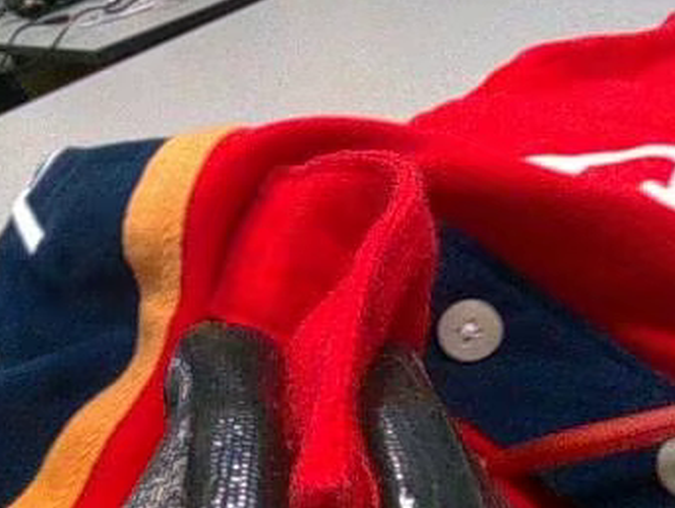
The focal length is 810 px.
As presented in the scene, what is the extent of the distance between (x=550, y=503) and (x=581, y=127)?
12.6cm

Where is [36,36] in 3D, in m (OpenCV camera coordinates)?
(-0.429, -0.311, 1.099)

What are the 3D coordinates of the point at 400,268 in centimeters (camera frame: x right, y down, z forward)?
(0.7, 0.2, 9.1)

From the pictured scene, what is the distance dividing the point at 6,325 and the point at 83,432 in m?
0.04

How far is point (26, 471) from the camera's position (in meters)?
0.17

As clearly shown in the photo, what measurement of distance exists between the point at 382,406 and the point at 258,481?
1.5 cm

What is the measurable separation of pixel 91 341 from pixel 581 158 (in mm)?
138

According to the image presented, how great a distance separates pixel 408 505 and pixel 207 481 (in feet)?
0.05

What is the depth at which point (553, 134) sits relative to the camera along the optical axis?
0.24 meters

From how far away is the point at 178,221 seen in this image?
6.16 inches

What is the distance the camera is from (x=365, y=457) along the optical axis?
6.7 cm

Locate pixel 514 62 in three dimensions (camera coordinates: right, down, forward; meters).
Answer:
(0.070, -0.077, 0.337)

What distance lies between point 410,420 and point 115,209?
0.383 ft

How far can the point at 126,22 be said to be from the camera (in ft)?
3.19

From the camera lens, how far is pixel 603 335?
16.3cm

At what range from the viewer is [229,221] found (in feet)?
0.50

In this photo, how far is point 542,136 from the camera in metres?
0.24

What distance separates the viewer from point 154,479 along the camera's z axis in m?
0.07
